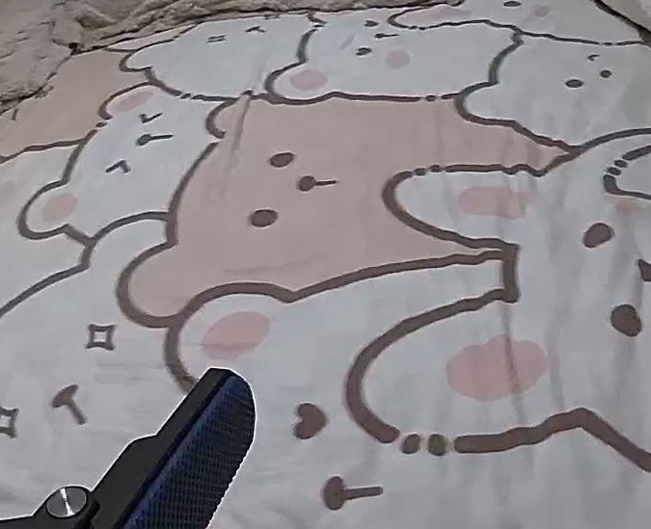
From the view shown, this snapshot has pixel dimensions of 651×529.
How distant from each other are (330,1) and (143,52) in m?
0.286

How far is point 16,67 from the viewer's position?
2.446 ft

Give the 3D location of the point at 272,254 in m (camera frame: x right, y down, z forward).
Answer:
(-0.040, -0.007, 0.440)

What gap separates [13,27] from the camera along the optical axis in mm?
780

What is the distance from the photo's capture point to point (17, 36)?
2.542ft

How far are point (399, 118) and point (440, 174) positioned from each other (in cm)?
10.6

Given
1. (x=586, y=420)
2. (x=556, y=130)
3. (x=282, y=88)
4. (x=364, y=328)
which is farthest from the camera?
(x=282, y=88)

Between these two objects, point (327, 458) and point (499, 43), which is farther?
point (499, 43)

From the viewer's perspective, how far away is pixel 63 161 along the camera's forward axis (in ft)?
1.982

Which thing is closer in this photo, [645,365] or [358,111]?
[645,365]

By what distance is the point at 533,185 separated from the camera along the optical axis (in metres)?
0.450

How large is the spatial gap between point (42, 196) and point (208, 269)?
0.819 feet

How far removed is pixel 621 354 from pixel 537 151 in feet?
0.757

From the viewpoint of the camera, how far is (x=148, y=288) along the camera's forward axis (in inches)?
17.13

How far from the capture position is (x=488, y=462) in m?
0.284

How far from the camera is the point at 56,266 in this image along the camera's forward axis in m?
0.474

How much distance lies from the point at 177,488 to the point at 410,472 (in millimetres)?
224

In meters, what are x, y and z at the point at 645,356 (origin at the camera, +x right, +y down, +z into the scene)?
(0.181, 0.057, 0.305)

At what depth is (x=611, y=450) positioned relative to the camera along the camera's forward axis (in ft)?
0.878

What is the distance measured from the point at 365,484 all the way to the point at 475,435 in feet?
0.211

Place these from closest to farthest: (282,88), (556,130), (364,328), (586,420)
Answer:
(586,420), (364,328), (556,130), (282,88)

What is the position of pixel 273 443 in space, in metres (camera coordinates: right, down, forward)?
(-0.033, 0.098, 0.320)

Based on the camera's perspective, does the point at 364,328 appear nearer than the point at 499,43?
Yes
